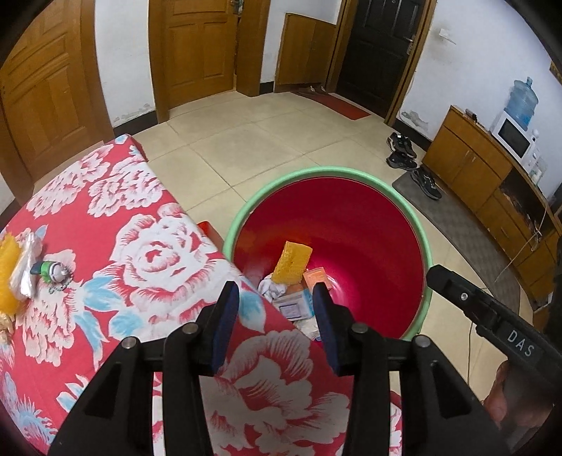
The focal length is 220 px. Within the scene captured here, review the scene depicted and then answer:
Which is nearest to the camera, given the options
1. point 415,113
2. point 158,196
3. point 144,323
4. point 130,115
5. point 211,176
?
point 144,323

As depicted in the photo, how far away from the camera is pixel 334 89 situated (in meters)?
2.134

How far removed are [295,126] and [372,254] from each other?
4.448 feet

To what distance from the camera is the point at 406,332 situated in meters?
0.174

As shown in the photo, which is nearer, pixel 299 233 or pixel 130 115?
pixel 299 233

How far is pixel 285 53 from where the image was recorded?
4.926ft

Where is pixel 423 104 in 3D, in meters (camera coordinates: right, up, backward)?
(1.343, 1.187, -1.392)

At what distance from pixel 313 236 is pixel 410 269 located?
0.181m

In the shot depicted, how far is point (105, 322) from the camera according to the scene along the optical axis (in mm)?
114

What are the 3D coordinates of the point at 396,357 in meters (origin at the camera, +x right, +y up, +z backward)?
(0.045, -0.048, -0.064)

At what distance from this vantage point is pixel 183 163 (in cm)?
106.1

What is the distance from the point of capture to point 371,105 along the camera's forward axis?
76.01 inches

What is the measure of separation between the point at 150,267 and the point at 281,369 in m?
0.123

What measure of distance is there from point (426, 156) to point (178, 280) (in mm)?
1723

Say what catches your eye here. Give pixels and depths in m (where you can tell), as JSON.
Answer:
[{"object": "small orange card", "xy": [315, 277]}, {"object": "desk", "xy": [141, 246], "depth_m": 0.158}, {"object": "flowered table", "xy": [116, 246], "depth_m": 0.154}, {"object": "bin", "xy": [420, 246], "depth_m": 0.227}]

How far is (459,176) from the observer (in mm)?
1084

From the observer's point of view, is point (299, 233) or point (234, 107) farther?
point (234, 107)

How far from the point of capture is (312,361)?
0.123m
